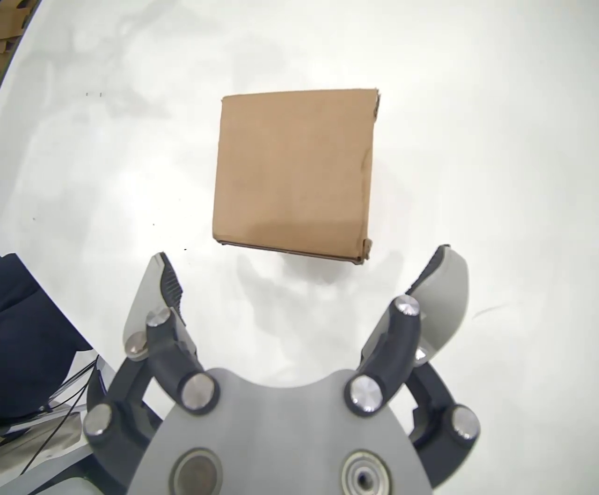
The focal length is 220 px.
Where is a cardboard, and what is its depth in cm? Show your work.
Pixel: (294, 167)
Edges: (291, 252), (299, 91)
Apparent size = √((299 − 291)² + (252 − 91)²) = 161 px
Actual size ≈ 7.5 cm
Distance from the camera = focal length × actual size / apparent size = 220 × 7.5 / 161 = 10.2 cm
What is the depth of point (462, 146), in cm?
16.2
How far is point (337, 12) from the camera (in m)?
0.174
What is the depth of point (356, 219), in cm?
10.0
